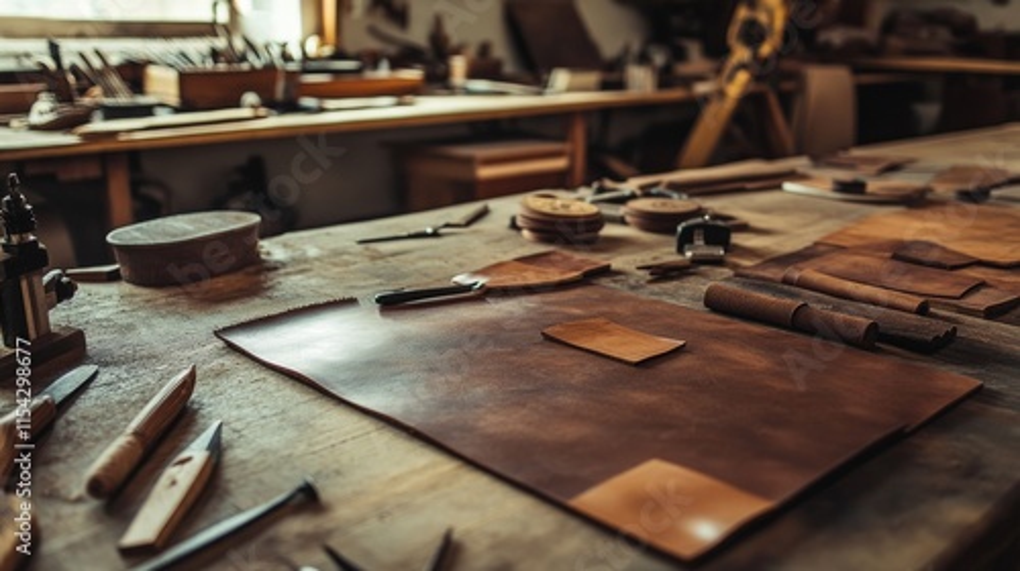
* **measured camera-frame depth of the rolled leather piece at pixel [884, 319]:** 1.281 m
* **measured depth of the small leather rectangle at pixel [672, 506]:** 0.961 m
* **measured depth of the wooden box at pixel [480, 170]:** 2.858 m
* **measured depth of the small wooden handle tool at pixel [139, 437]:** 1.033 m
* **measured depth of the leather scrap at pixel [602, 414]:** 1.084 m
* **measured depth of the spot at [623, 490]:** 0.979 m
